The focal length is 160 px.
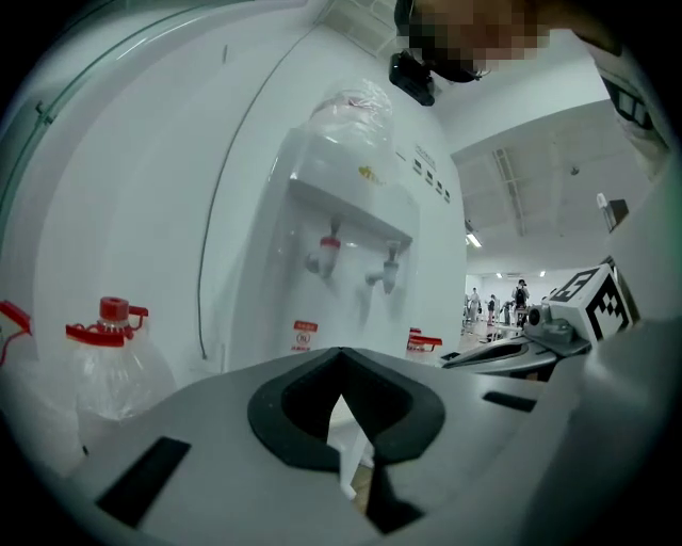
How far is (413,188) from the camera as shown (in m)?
0.797

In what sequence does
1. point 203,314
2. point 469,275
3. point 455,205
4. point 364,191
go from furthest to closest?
point 469,275, point 455,205, point 203,314, point 364,191

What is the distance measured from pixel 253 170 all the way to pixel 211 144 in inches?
6.17

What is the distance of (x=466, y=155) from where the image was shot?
46.82 inches

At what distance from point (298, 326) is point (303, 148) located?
0.244 meters

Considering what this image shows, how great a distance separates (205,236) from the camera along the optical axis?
322 mm

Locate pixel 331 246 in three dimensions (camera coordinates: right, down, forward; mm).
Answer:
(-9, -27, 181)

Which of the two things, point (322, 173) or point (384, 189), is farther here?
point (384, 189)

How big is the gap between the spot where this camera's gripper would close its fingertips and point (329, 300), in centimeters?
12.8

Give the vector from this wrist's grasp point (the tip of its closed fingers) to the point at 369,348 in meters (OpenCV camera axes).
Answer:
(0.044, 0.083, 0.155)

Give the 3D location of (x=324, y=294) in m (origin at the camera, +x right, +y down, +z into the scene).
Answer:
(-0.022, 0.035, 0.231)

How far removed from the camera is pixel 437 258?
87.2cm

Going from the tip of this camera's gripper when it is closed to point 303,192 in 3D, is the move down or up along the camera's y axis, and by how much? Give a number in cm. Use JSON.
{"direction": "up", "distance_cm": 15.6}

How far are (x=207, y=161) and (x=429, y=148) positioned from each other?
1.452 metres

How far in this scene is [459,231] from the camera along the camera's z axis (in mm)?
1112

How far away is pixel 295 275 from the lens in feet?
0.691

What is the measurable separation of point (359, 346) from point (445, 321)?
0.950 metres

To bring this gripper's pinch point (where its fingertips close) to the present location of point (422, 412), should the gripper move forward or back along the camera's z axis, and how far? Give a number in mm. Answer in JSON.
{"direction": "back", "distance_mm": 71}

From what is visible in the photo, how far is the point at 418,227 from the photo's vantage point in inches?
11.83

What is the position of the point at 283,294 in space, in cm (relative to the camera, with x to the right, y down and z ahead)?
(-7.2, 3.1, 20.0)

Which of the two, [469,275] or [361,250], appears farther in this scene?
[469,275]

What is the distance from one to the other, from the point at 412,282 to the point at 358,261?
11.9cm

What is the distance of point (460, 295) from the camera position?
1.064 metres

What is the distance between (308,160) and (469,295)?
6700 millimetres

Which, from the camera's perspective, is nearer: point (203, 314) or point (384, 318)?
point (384, 318)

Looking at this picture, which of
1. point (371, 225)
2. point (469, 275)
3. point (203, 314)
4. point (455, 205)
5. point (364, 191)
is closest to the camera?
point (364, 191)

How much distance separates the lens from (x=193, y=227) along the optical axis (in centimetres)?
30.6
